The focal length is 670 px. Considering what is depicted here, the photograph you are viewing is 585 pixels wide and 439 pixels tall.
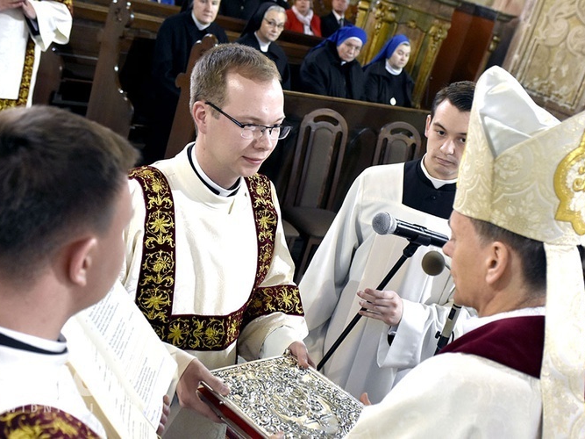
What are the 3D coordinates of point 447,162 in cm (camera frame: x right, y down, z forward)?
(67, -25, 289)

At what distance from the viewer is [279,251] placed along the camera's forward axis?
260cm

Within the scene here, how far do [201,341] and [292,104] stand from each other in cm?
335

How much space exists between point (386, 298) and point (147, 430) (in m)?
1.38

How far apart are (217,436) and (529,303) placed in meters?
1.33

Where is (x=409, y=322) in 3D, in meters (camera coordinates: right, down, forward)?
(0.47, 0.42, 2.69)

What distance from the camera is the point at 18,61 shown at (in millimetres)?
4358

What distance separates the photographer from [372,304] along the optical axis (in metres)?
2.64

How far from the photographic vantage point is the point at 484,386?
4.63ft

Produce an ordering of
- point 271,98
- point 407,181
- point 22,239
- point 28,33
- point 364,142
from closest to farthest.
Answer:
point 22,239 → point 271,98 → point 407,181 → point 28,33 → point 364,142

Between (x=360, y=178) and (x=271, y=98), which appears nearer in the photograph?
(x=271, y=98)

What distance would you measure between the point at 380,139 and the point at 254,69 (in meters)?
3.29

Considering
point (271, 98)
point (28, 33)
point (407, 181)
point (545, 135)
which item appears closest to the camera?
point (545, 135)

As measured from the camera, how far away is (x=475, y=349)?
4.81 ft

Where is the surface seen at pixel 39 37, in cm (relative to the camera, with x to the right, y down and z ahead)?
(-164, -118, 432)

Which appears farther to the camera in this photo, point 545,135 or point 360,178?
point 360,178

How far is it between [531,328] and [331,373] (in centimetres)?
164

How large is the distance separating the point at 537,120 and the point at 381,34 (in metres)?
7.76

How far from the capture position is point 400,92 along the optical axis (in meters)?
8.03

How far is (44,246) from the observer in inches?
42.0

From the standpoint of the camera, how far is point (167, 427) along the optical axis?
2.46 m

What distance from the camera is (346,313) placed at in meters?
2.96

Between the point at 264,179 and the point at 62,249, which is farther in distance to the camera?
the point at 264,179
